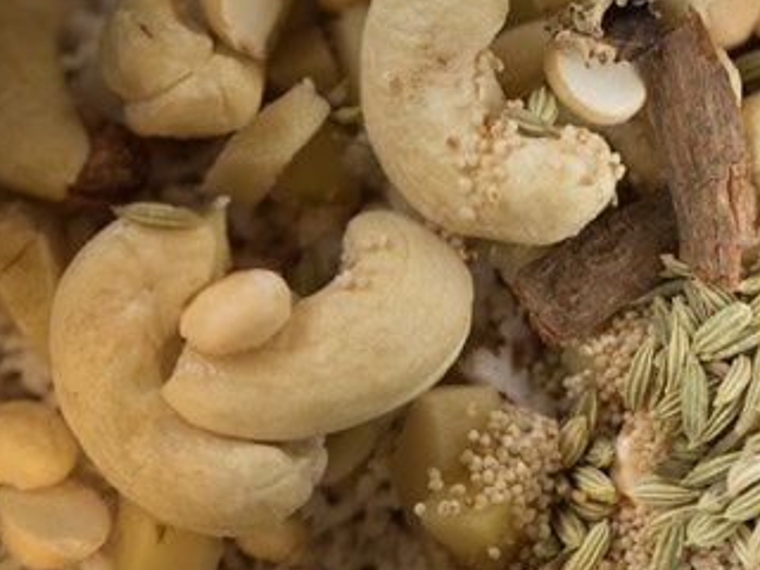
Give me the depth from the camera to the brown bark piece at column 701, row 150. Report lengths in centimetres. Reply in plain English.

I'd estimate 20.5 centimetres.

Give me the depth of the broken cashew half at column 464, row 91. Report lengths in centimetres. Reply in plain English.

About 20.2 centimetres from the camera.

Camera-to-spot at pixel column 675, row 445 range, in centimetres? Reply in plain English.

About 20.4 centimetres from the camera.

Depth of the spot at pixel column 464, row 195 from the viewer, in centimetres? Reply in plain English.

Estimated at 20.1 centimetres.

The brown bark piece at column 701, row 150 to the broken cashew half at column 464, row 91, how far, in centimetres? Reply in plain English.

approx 1.7 centimetres

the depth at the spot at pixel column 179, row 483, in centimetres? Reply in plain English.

Depth: 19.7 centimetres.

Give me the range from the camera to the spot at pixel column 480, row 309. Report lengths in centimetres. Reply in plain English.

That's 20.8 centimetres.

